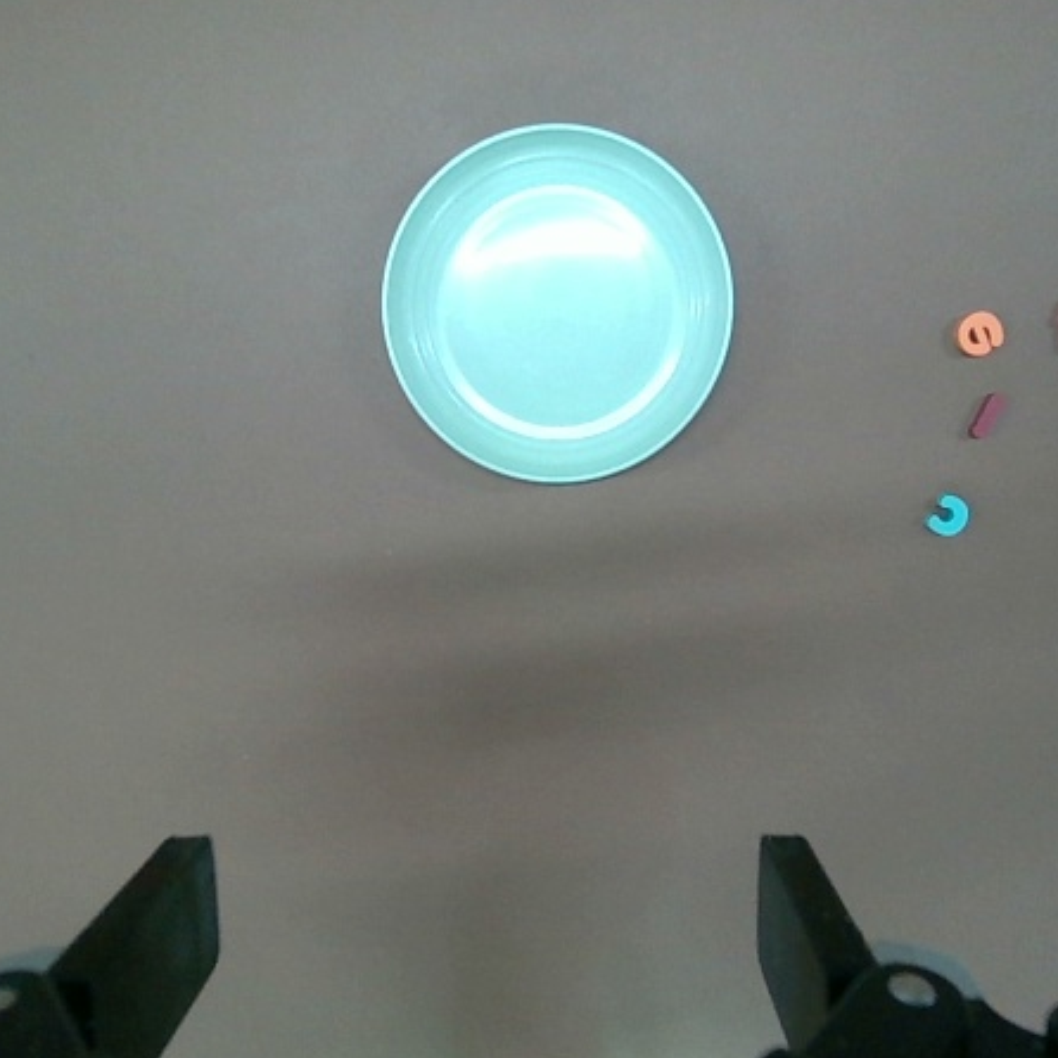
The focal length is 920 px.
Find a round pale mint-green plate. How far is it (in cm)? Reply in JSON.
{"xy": [558, 266], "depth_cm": 53.0}
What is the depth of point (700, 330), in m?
0.525
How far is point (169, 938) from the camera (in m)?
0.132
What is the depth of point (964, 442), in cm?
55.4
